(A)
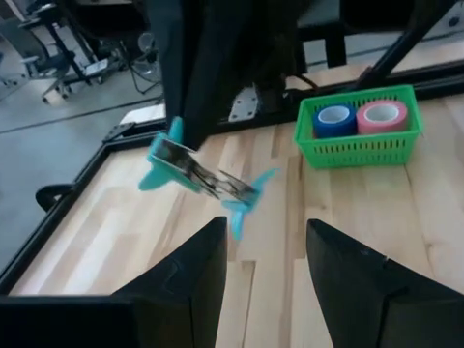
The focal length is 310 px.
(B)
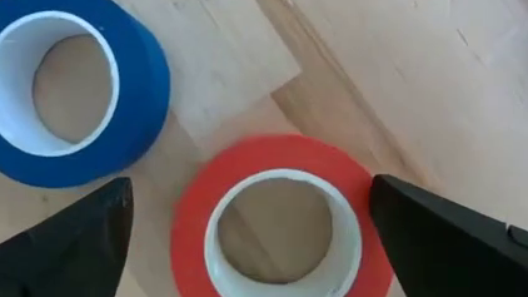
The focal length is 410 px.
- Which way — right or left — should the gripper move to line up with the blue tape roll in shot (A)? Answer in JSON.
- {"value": "right"}
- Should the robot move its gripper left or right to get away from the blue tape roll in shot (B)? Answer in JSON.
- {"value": "right"}
